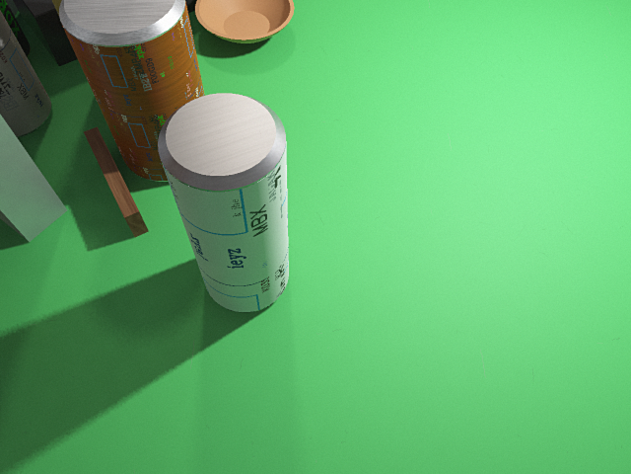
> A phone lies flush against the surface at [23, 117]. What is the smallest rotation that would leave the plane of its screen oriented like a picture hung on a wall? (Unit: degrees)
0
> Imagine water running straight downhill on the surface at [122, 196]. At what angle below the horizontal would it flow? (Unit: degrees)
0
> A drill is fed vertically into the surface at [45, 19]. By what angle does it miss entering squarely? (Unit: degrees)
89
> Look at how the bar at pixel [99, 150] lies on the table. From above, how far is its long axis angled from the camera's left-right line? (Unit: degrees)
59
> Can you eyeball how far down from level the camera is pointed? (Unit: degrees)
59
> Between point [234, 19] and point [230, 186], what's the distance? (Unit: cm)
30.5
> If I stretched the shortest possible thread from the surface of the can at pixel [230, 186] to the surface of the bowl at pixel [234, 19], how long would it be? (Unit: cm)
17.5
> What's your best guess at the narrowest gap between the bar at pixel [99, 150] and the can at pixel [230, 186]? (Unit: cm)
4.8
